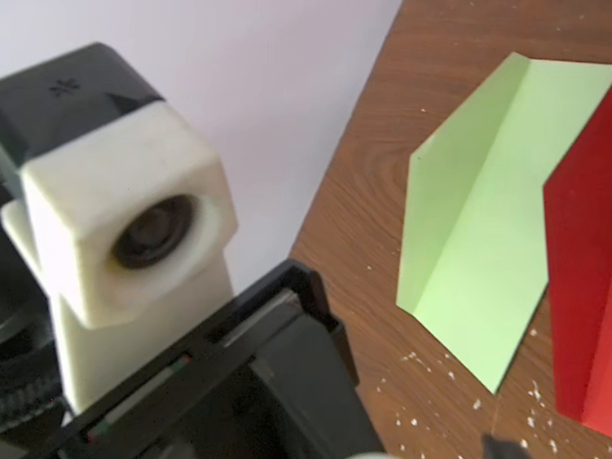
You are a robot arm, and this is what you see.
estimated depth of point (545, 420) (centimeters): 35.6
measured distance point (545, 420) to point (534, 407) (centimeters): 1.1
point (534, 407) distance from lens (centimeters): 36.5
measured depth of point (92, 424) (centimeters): 13.7
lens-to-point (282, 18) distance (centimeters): 68.6
